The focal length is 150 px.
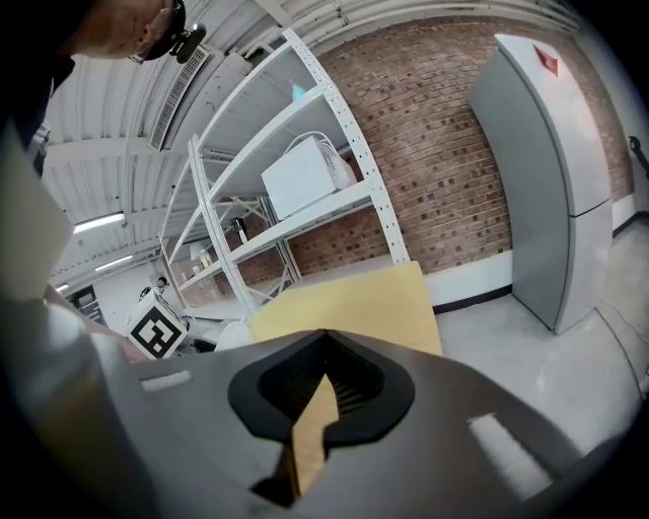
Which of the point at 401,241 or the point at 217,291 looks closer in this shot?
the point at 401,241

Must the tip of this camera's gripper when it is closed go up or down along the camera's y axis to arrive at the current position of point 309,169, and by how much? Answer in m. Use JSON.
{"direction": "up", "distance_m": 0.365}

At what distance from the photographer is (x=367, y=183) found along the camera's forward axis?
0.44m

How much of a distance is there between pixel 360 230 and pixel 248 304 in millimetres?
942

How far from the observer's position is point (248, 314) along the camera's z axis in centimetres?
92.1

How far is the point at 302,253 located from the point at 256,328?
0.98 m

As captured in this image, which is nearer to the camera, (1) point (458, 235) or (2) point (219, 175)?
(1) point (458, 235)

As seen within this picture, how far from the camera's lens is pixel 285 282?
136.6cm

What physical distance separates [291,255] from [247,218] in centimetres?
72.6

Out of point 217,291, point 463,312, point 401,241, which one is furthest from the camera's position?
point 217,291

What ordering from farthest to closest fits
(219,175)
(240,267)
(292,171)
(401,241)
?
(240,267) → (219,175) → (292,171) → (401,241)

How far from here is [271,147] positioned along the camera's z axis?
0.63 meters

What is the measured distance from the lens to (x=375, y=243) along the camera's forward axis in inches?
43.93

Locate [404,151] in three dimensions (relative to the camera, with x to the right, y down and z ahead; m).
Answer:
(0.503, -0.697, 0.853)

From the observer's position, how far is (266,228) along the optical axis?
4.961ft

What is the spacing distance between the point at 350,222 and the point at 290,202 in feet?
2.10

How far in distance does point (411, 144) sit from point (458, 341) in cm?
138.5

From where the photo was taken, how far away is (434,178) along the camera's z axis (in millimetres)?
833

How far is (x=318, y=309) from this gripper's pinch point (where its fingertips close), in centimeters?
32.9

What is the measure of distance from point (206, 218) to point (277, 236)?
2.054 feet

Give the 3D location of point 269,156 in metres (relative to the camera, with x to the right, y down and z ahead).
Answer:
(-0.319, -0.523, 0.699)

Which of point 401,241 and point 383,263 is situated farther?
point 383,263

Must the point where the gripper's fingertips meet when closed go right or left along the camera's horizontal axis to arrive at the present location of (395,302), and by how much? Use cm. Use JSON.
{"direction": "right", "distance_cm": 14.8}

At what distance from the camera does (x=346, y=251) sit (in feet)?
4.02

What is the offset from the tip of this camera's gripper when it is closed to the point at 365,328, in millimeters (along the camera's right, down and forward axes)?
(76, 87, 163)

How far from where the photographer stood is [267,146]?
60.8 centimetres

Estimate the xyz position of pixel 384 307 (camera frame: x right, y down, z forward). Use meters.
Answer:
(0.117, 0.111, 0.303)
